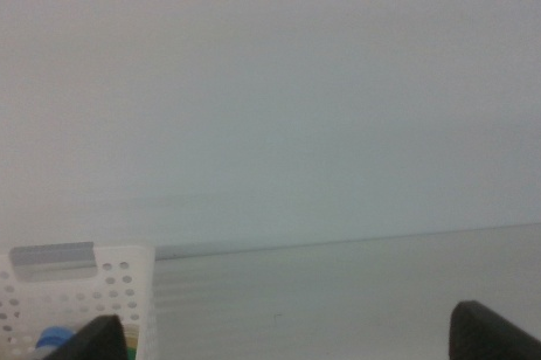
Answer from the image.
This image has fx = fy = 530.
Operator: From the fingertips, how far forward (along the gripper axis) is the dustbin near (42, 286)?
Robot: Approx. 33.2 cm.
Operator: The gripper needs to line up with the dustbin near (42, 286); what side-to-side move does that take?
Robot: Left 21.9 cm.
